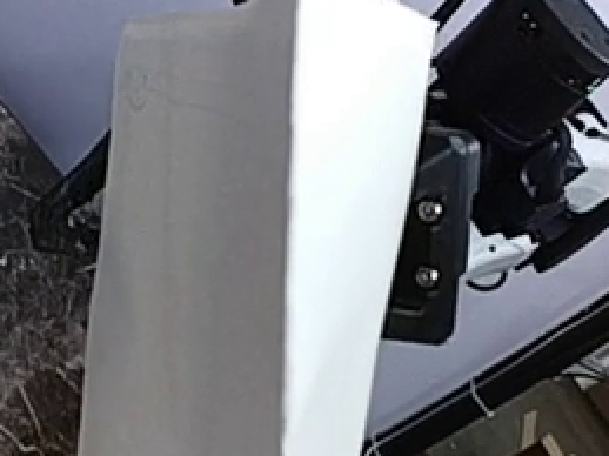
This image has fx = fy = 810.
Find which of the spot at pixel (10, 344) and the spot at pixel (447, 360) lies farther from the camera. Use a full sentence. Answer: Of the spot at pixel (10, 344) and the spot at pixel (447, 360), the camera is farther from the spot at pixel (447, 360).
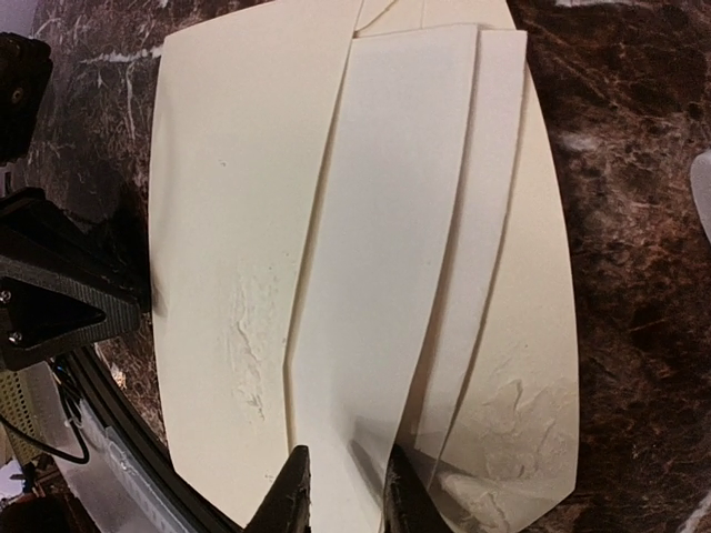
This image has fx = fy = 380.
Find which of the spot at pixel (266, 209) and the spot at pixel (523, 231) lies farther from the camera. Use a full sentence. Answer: Of the spot at pixel (266, 209) and the spot at pixel (523, 231), the camera is farther from the spot at pixel (266, 209).
